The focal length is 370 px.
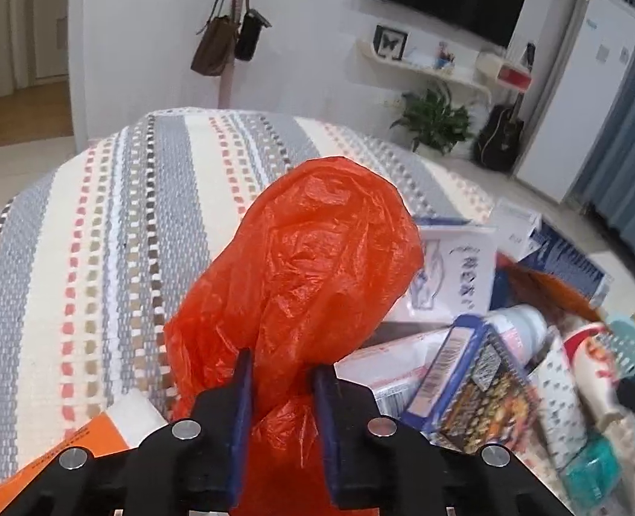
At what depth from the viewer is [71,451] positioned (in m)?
0.059

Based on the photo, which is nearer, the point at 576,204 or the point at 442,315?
the point at 442,315

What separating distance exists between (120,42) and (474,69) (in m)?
1.933

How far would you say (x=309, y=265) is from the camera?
0.362 feet

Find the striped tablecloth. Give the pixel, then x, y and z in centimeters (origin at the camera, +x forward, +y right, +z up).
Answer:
[44, 289], at (17.8, -16.2, -1.9)

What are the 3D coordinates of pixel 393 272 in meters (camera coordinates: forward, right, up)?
(0.115, 0.024, -0.004)

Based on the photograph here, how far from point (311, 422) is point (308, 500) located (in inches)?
1.04

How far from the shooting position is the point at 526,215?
0.225 metres

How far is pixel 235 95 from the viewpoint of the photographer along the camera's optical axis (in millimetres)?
1590

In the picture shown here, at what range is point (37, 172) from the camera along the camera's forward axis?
1307 millimetres

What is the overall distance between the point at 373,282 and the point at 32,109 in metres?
2.608

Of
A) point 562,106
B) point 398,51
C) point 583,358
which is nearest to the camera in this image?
point 583,358

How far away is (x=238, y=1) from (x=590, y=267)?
1.353 meters

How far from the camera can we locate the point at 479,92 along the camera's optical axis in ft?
6.673

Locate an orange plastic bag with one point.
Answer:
(304, 277)

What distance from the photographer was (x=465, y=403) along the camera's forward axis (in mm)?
133

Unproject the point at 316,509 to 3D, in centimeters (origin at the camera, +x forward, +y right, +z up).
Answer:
(9.6, 0.1, -7.8)

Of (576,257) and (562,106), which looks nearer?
(576,257)

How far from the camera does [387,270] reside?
114 mm
